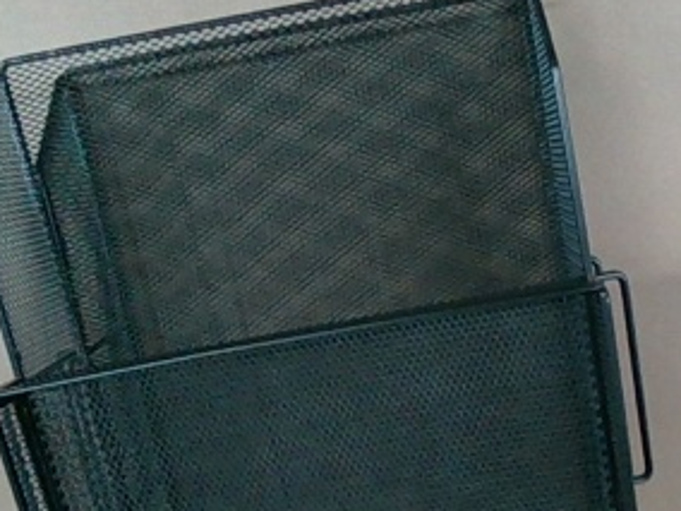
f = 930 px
So how far is the surface at (365, 430) from the surface at (499, 123)? It's about 18.3 centimetres.
Give me the direct distance from the surface at (44, 5) to the surface at (670, 214). approx 34.3 centimetres
From the camera, how far is the surface at (499, 123)? I'd estimate 49.3 centimetres.
The surface at (365, 430) closer than 20 centimetres to the lens? No
Find the distance between the surface at (226, 152) and the camera. The camera is 50.9 centimetres from the surface at (226, 152).
How far is the surface at (670, 214) from where the picture was taken? It's 48.7 centimetres away.
Depth to the surface at (101, 61), please. Somewhere near 49.1 centimetres.
Give an estimate of the distance between the surface at (226, 152) and the surface at (101, 61). I'd say 7.3 centimetres.
